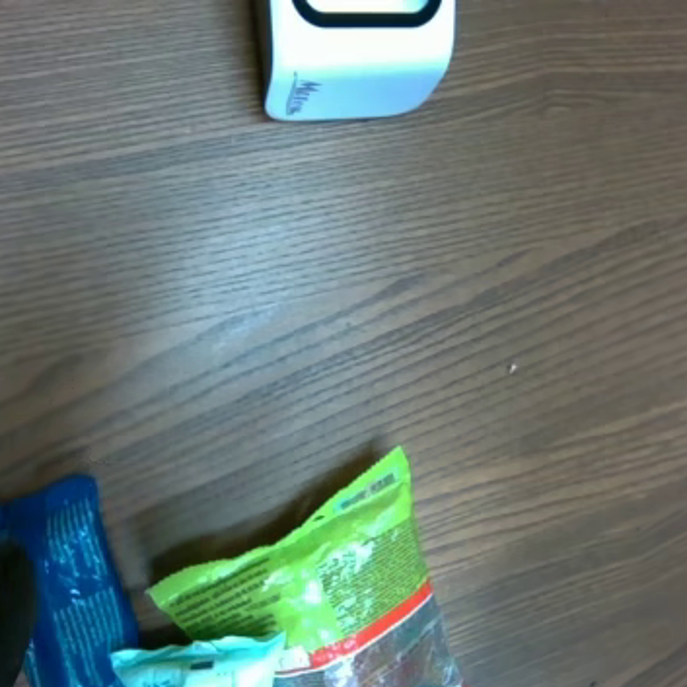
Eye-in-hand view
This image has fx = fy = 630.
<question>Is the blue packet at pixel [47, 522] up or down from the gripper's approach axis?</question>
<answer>down</answer>
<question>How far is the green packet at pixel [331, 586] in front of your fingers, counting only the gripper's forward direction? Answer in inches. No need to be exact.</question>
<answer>6</answer>
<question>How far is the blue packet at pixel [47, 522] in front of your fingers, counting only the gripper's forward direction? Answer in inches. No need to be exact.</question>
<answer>6</answer>
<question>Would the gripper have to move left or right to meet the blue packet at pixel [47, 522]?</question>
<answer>left</answer>
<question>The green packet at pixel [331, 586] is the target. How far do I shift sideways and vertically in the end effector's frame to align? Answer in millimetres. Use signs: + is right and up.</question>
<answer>(-15, -175)</answer>
